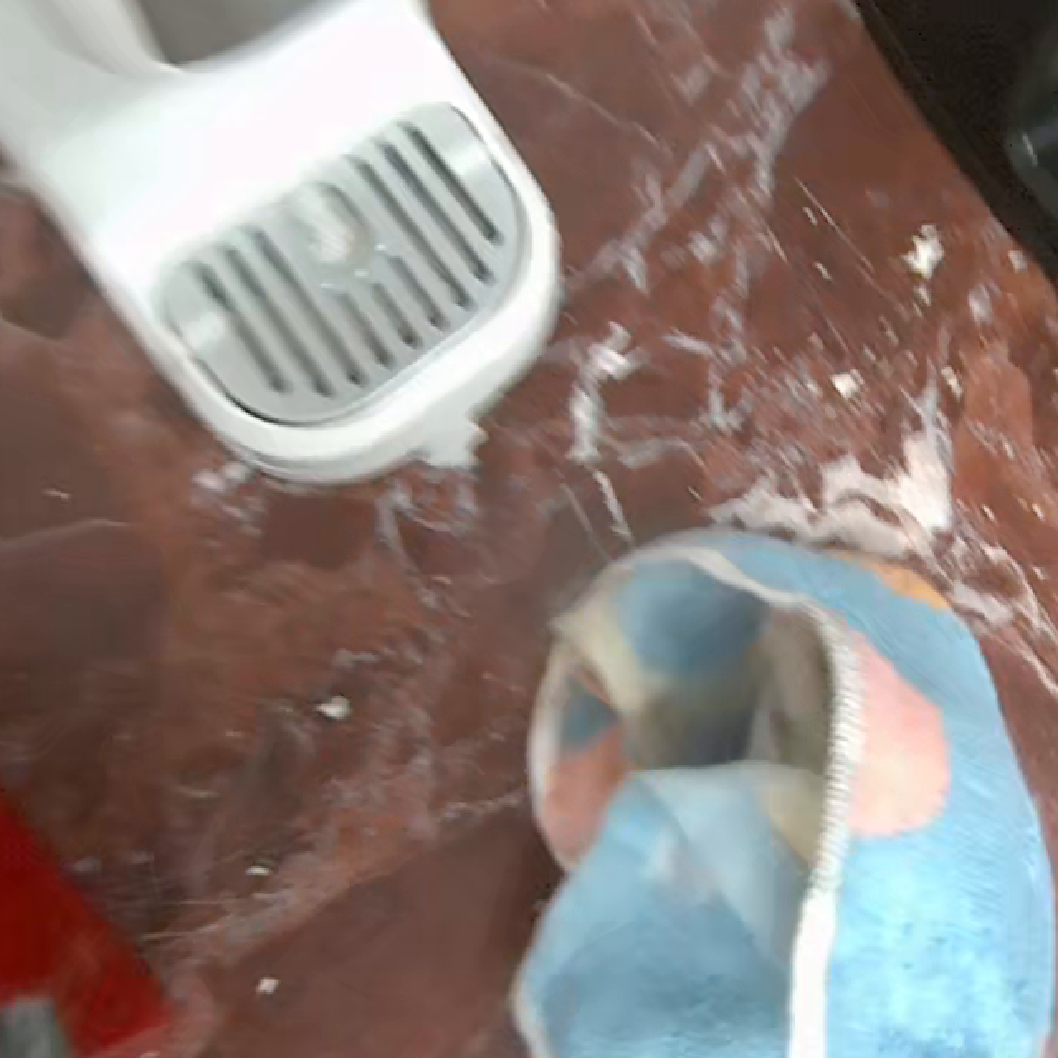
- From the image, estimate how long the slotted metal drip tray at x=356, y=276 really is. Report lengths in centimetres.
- 9.8 centimetres
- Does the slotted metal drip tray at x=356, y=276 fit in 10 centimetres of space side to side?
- yes
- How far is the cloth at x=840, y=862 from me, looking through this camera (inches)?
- 7.9 inches
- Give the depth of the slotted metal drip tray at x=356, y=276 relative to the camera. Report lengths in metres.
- 0.316 metres
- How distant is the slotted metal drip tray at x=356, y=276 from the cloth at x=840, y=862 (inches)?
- 7.8 inches
